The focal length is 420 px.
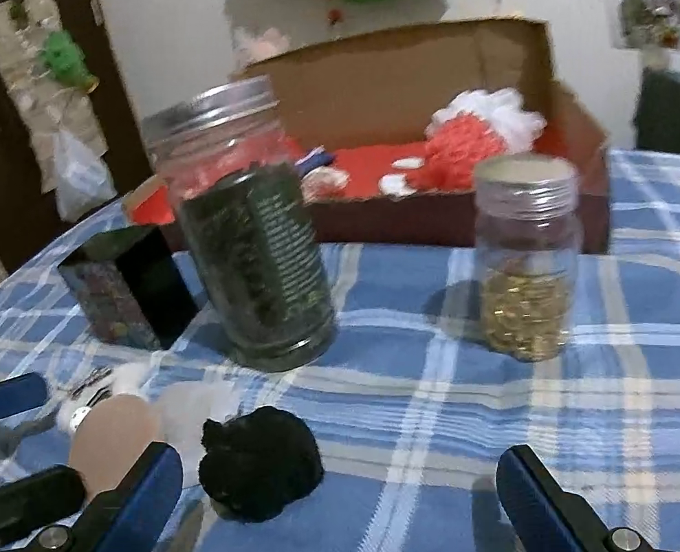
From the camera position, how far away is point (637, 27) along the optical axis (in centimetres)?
85.4

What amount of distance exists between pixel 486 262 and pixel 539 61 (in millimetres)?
348

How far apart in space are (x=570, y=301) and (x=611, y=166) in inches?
10.83

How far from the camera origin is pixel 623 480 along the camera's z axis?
107 mm

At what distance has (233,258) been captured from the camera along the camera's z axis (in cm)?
17.1

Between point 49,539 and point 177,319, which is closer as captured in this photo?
point 49,539

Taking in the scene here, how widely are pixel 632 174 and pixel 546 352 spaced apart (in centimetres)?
27.2

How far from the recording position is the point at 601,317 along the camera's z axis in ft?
0.578

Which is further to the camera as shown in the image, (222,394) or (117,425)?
(222,394)

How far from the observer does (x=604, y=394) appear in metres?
0.136

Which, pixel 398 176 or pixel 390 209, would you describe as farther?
pixel 398 176

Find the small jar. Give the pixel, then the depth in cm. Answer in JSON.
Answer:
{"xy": [530, 265], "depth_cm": 14.9}

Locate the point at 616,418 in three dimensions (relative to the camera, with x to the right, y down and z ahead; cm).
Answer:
(10.4, 4.9, 12.7)

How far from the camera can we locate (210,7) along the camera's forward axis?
124.8 cm

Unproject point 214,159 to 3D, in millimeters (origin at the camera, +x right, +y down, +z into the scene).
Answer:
(-46, -44, 151)

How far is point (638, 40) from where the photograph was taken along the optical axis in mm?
873

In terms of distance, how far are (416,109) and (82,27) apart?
5.224 ft

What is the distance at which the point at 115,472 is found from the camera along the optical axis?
140mm
